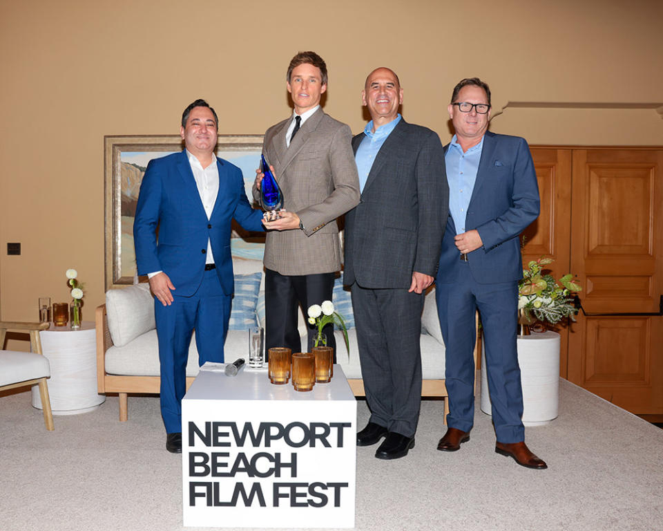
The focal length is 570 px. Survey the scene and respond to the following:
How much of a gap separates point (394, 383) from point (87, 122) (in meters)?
3.05

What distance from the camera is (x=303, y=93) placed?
2.56 meters

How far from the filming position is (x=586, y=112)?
14.4 ft

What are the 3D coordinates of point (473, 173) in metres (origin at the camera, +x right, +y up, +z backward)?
(0.69, 0.44, -2.75)

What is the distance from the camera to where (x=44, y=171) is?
4.28m

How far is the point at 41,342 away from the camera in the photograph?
3.44 m

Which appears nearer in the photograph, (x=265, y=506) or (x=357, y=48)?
(x=265, y=506)

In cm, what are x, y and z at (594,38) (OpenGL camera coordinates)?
(196, 169, -423)

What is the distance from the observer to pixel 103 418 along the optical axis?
11.1 feet

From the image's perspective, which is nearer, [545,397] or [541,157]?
[545,397]

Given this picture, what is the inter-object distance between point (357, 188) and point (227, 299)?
91cm

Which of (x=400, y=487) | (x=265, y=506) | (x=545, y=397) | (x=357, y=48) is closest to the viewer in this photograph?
(x=265, y=506)

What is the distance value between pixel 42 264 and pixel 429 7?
11.4 ft

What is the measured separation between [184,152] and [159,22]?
1.86 m

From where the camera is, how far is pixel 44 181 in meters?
4.28

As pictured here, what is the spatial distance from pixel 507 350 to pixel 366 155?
115 centimetres

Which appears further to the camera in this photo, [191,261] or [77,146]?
[77,146]

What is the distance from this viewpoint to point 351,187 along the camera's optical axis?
8.33ft

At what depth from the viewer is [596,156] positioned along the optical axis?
14.6ft

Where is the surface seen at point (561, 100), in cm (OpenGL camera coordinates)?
(171, 123, -423)

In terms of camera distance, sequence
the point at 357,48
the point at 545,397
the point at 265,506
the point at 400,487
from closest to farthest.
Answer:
the point at 265,506 < the point at 400,487 < the point at 545,397 < the point at 357,48

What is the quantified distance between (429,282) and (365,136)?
789 mm

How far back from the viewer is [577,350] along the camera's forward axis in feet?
14.8
